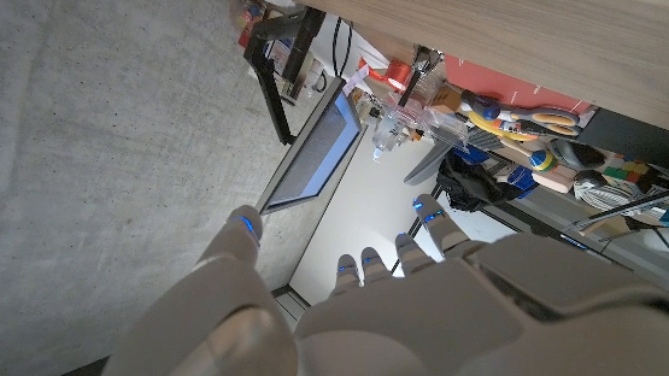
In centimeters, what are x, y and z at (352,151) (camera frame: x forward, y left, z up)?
(242.2, -15.8, 29.2)

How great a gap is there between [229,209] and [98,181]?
2.061ft

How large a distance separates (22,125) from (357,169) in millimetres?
1994

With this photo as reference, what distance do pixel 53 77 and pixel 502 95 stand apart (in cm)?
107.5

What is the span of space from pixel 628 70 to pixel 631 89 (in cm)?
3.5

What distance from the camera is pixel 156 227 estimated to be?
3.744 feet

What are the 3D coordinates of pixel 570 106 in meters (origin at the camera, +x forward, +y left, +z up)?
(0.446, -0.375, 0.117)

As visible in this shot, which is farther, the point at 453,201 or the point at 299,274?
the point at 299,274

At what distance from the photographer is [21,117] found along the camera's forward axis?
685mm

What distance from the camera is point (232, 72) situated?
1.119 m

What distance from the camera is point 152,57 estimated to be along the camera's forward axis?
0.865 meters

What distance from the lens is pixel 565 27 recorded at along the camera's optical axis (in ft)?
0.901

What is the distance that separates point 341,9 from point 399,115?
0.326 meters

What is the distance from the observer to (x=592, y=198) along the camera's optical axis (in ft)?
2.680

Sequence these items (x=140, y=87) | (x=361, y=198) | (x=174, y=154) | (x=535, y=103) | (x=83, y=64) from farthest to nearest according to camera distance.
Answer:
1. (x=361, y=198)
2. (x=174, y=154)
3. (x=140, y=87)
4. (x=83, y=64)
5. (x=535, y=103)

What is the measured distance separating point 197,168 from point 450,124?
3.351 feet

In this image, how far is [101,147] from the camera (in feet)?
2.812

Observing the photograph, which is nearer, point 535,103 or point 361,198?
point 535,103

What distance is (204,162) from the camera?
119.9cm

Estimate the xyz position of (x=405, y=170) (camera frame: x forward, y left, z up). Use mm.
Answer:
(2236, -583, 124)

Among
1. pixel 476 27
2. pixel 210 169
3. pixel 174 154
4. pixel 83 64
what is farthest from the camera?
pixel 210 169

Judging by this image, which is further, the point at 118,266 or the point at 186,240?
the point at 186,240

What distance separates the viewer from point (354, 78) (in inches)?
26.67
